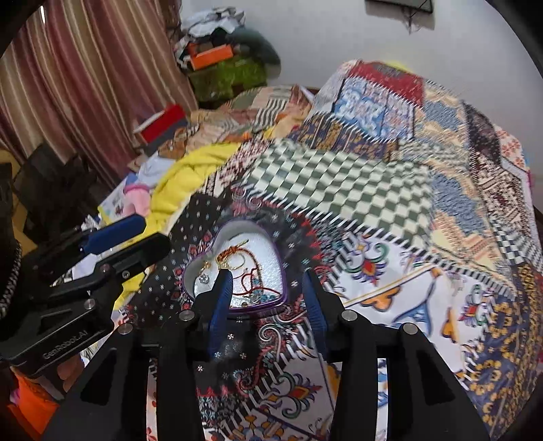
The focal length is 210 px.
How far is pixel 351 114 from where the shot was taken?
1.307 feet

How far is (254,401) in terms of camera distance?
0.136m

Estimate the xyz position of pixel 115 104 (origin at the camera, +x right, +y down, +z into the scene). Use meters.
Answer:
(-1.096, -0.886, 1.059)

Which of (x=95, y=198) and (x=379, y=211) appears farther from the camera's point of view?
(x=95, y=198)

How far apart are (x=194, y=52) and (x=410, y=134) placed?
1476 millimetres

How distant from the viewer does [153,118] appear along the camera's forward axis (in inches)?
35.09

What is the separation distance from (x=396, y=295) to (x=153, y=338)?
0.641ft

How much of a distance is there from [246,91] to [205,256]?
1.068 meters

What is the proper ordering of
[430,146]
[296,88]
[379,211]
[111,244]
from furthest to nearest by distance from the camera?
[296,88] > [430,146] > [379,211] > [111,244]

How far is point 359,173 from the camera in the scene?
0.249m

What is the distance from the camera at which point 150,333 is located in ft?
0.226

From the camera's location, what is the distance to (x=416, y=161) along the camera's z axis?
0.273m

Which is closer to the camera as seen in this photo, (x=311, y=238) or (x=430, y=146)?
(x=311, y=238)

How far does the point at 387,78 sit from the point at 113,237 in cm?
70.4

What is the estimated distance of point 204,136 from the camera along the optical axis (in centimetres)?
71.4

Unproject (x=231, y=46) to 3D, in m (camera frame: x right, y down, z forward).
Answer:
(-0.221, -1.197, 1.018)

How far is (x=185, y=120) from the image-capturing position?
98.8 centimetres

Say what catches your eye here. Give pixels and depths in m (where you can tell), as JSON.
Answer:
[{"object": "rings", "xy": [234, 261]}, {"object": "box", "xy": [257, 307], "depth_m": 0.164}]
